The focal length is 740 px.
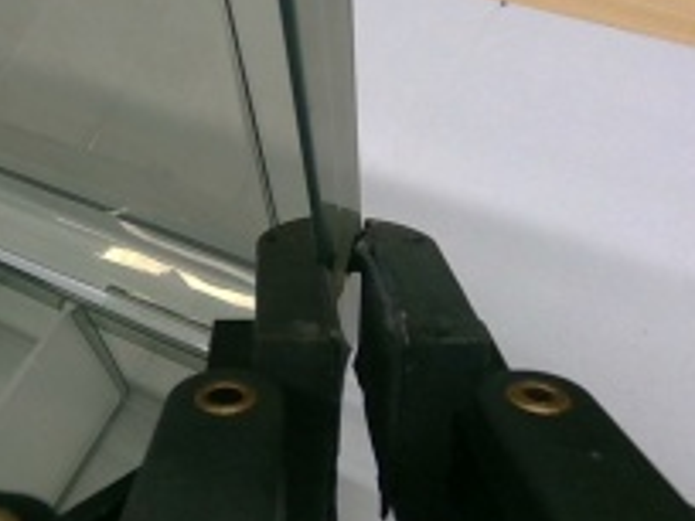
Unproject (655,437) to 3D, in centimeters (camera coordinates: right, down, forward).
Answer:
(6.4, 3.7, 16.3)

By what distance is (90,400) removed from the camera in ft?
0.480

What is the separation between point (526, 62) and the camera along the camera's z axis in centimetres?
22.9

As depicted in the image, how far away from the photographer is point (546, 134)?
0.212 meters

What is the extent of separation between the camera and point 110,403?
0.158 metres

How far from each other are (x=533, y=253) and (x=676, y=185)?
0.147 ft

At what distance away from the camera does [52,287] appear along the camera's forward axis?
0.446 ft

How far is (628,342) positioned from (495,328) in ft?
0.097

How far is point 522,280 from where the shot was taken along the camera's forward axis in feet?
0.605

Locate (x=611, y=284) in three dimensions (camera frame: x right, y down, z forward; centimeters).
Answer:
(6.3, 0.6, 18.4)

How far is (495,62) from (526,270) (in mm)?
76

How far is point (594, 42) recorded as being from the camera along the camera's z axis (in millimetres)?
233

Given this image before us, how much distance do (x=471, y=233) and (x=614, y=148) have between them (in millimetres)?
50

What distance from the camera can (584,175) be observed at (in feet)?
0.665

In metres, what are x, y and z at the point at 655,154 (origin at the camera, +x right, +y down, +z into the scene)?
(0.082, -0.029, 0.207)

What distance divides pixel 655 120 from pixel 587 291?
0.207ft

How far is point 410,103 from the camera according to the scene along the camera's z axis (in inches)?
8.65
